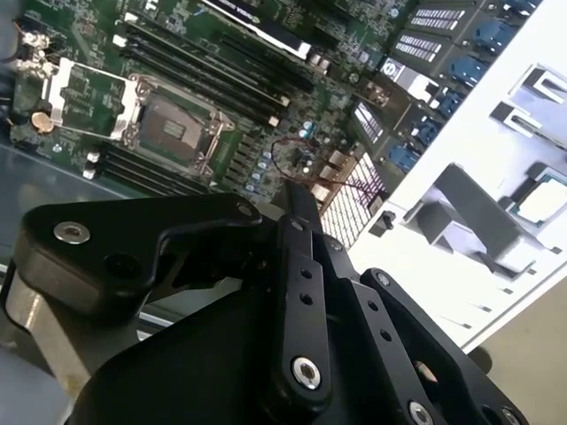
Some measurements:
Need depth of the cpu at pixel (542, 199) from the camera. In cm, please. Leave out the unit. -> 38.0
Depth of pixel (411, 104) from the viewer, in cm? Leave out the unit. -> 22.1
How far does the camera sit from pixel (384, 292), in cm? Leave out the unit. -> 10.7
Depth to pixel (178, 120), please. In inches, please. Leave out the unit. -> 13.1
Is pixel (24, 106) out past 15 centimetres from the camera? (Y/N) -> Y
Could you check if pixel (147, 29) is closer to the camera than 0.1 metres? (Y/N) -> N
